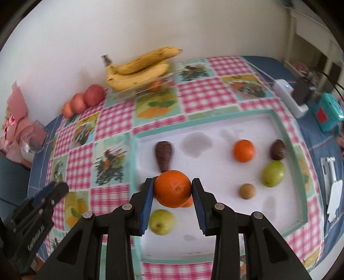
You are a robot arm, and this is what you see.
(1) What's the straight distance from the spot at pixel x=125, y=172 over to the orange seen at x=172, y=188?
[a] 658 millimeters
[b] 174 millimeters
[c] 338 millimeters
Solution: [b]
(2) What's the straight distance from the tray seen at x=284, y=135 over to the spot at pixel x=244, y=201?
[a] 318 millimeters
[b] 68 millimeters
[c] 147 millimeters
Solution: [c]
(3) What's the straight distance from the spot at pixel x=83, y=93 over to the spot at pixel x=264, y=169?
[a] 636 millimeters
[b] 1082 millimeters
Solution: [a]
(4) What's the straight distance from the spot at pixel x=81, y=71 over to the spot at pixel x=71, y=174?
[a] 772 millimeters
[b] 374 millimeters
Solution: [b]
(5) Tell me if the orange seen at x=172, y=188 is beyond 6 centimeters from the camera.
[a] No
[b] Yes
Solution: [b]
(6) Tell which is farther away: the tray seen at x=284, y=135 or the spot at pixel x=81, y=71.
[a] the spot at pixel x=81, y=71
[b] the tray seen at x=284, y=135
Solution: [a]
